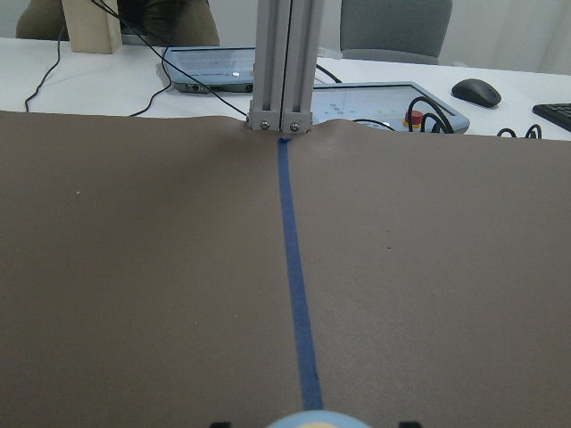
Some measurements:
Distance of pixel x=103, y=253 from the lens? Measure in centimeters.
28.3 cm
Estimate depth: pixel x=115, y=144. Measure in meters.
0.406 m
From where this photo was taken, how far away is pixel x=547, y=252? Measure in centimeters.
32.4 cm
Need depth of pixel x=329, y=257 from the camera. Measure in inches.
11.8 in
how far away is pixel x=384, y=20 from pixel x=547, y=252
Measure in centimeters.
147.4 cm
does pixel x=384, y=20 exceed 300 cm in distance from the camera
no
